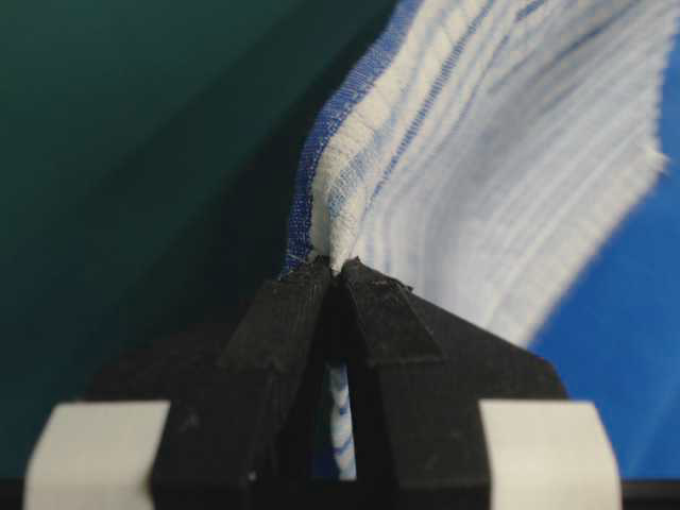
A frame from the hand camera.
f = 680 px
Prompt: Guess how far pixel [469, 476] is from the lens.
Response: 0.074 meters

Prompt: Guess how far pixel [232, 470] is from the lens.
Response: 0.076 meters

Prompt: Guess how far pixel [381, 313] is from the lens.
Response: 0.116 meters

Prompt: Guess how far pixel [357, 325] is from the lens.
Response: 0.116 meters

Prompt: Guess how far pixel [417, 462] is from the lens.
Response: 0.076 meters

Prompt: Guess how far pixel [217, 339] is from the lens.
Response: 0.103 meters

